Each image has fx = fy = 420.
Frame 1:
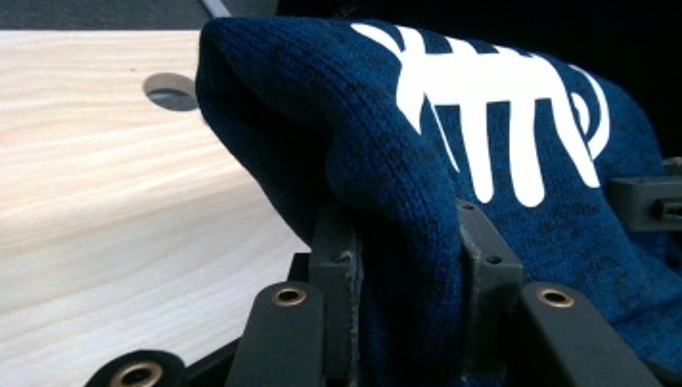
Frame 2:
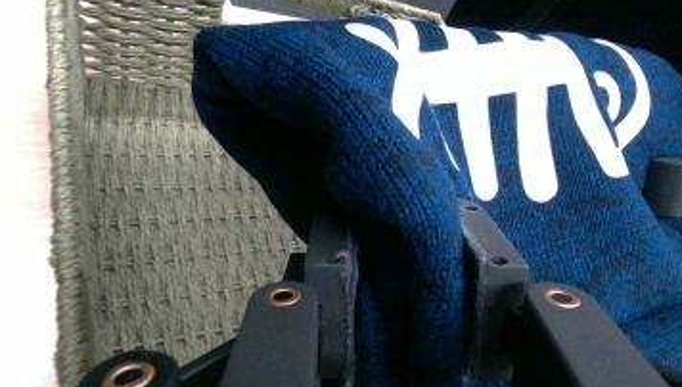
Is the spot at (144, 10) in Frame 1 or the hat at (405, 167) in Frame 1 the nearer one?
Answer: hat at (405, 167) in Frame 1
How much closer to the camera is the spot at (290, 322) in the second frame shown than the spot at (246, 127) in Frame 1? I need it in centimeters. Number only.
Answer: 4.1
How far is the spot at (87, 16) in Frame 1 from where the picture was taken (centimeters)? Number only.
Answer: 138.7
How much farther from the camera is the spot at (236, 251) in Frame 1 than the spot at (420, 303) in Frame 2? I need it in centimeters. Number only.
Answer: 22.2
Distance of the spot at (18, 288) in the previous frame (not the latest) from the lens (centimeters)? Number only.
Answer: 23.4
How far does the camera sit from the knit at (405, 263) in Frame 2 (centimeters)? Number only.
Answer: 8.0
